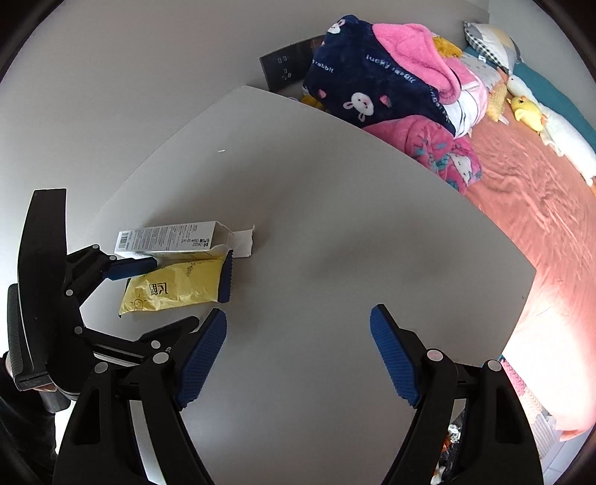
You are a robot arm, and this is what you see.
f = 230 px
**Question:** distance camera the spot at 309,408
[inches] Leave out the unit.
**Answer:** 5.4

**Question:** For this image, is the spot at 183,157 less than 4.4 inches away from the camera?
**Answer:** no

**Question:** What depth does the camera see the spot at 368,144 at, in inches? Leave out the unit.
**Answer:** 8.3

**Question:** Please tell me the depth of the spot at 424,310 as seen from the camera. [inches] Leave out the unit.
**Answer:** 5.8

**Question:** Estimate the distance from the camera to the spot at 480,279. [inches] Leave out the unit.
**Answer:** 5.7

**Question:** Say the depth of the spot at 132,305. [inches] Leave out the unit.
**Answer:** 6.8

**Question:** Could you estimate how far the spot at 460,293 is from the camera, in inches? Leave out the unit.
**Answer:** 5.7

